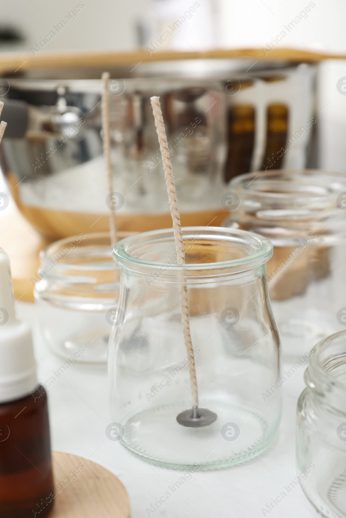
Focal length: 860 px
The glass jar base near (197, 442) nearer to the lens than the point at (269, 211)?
yes
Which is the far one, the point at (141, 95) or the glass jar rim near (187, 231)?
the point at (141, 95)
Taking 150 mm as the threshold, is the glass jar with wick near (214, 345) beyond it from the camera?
yes
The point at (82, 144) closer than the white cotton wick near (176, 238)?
no
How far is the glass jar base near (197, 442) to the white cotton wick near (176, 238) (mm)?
approximately 80 mm
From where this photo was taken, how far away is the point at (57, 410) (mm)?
approximately 378 mm
